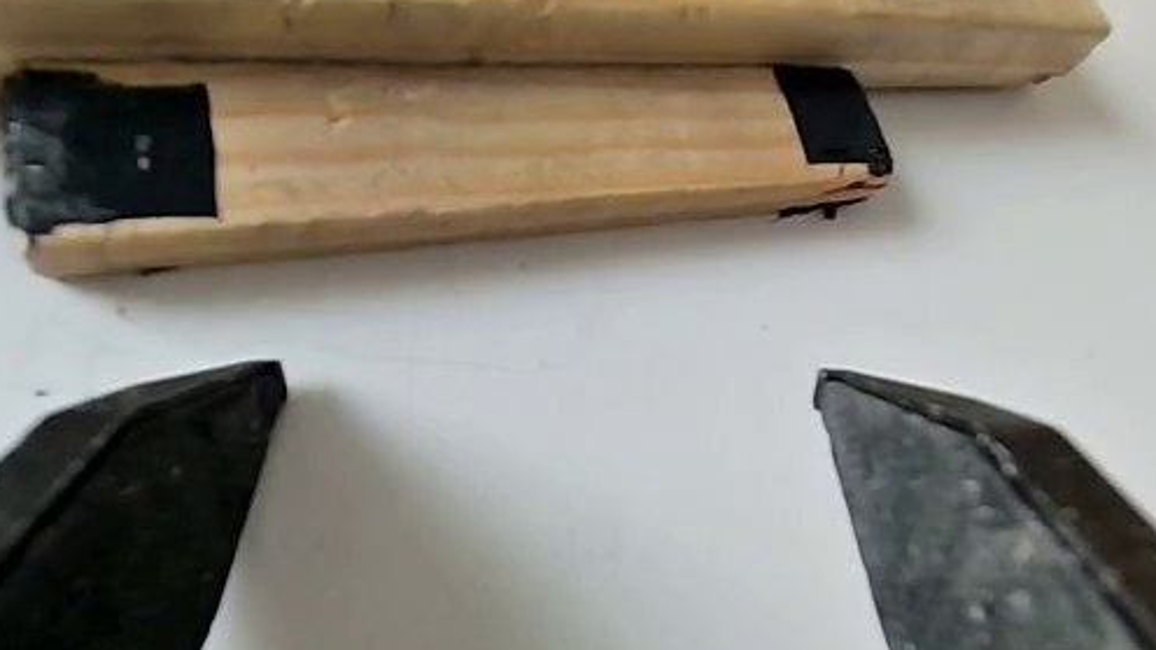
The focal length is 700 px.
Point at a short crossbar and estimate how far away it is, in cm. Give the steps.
Location: (432, 164)
Opposite edges: (5, 177), (877, 123)
Size in the image = sqrt((877 - 5)^2 + (177 - 123)^2) = 874 px
Physical size ≈ 13.8 cm
Distance from the camera = focal length * physical size / size in the image = 700 * 13.8 / 874 = 11.1 cm
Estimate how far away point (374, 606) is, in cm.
9.1
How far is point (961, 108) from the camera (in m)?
0.162
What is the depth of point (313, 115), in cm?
9.8
